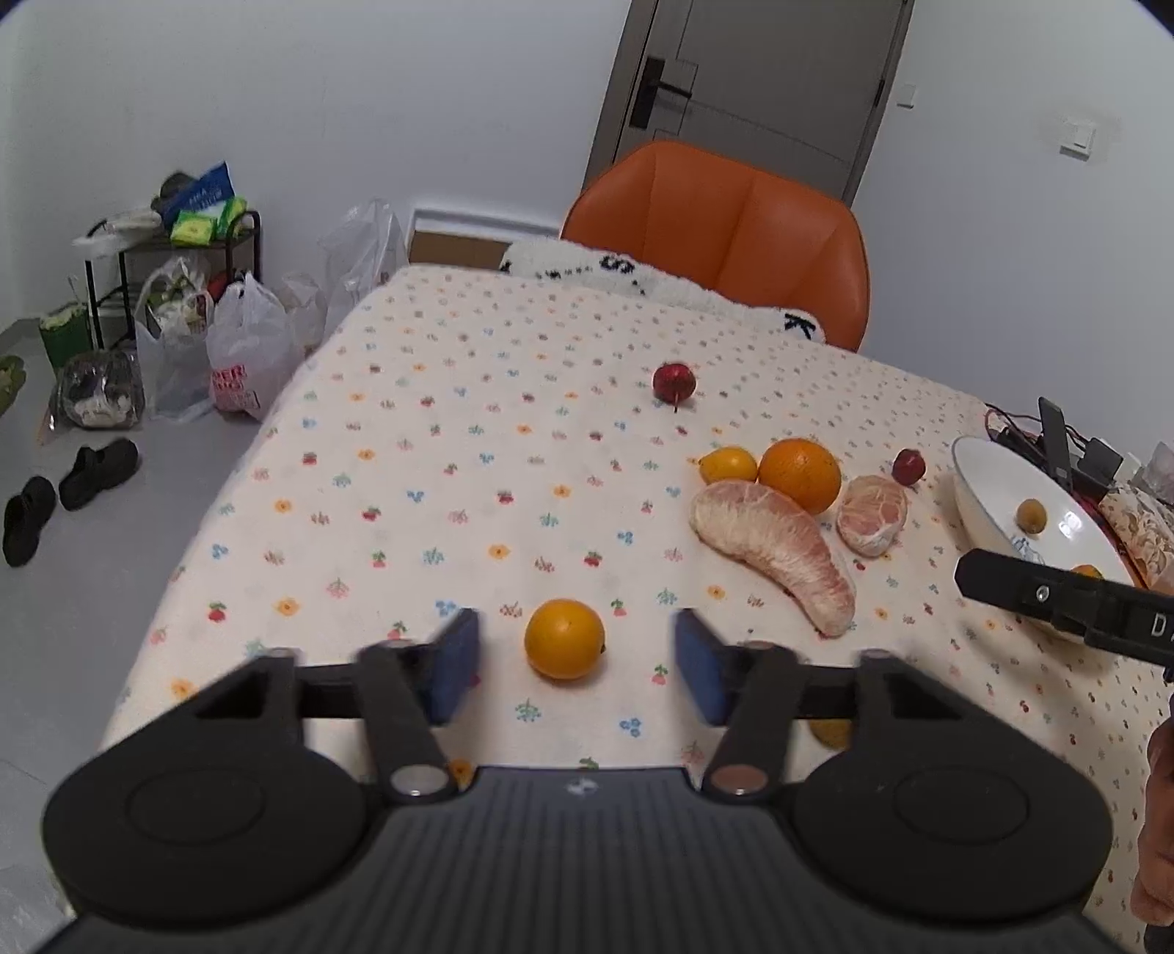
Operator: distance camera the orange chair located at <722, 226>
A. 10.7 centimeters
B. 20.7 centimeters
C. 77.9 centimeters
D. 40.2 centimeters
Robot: C. 77.9 centimeters
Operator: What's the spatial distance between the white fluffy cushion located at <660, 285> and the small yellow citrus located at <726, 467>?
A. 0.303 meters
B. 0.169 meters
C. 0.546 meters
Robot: C. 0.546 meters
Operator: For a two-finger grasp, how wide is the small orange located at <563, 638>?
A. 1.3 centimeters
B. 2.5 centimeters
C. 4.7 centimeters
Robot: B. 2.5 centimeters
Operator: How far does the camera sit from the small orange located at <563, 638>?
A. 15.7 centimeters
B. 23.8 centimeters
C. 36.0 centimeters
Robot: A. 15.7 centimeters
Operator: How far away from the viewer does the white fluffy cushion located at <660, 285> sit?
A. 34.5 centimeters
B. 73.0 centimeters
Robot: B. 73.0 centimeters
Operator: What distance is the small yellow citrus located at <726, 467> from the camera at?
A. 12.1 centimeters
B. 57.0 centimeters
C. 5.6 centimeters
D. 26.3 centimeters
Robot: D. 26.3 centimeters
